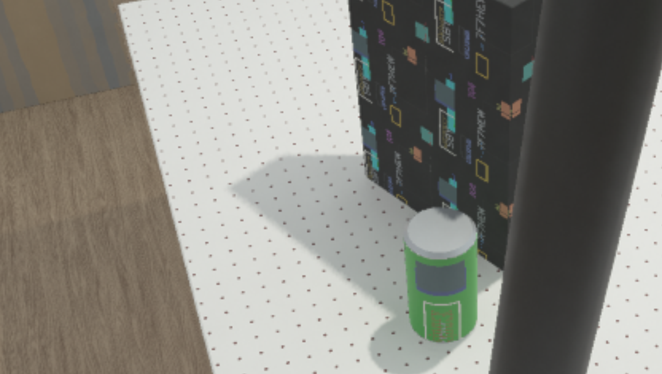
(1) Work out how far the box at pixel 440,64 is from the camera's viewpoint.
[a] 99.9 cm [b] 215.9 cm [c] 1009.0 cm [d] 466.7 cm
Solution: [a]
(2) Need depth of the can at pixel 441,274 from the camera.
[a] 96.1 cm [b] 67.4 cm
Solution: [a]
(3) Could you figure out which of the spot at 311,59 and the spot at 358,81 is farther away?
[a] the spot at 358,81 [b] the spot at 311,59
Solution: [b]
(4) How far apart, point to point, are the spot at 525,46 and the can at pixel 441,274?
[a] 168.4 cm [b] 84.3 cm [c] 42.2 cm [d] 21.1 cm
Solution: [d]
